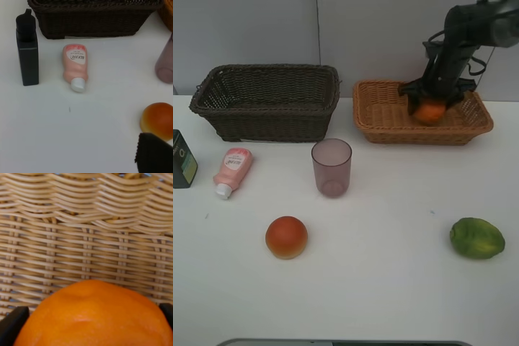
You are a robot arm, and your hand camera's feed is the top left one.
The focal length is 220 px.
Should the arm shift up or down, in the image from its camera, to be aimed at the dark brown basket at pixel (95, 21)?
up
Give the lateral move that would center the gripper on the red-orange fruit at pixel (158, 120).
right: 15.8 centimetres
Estimate the distance from the fingertips to the dark green pump bottle at pixel (27, 54).
roughly 27.3 centimetres
Tell the distance of the fingers tips to the purple cup at pixel (165, 59).
roughly 39.8 centimetres
how far is the hand from the pink tube at pixel (75, 66) at the finger tips
roughly 33.1 centimetres
What is the projected distance from the fingertips to the dark brown basket at pixel (95, 21) along the approach direction?
roughly 41.0 centimetres
left or right of the jaws: the dark brown basket at pixel (95, 21)
right
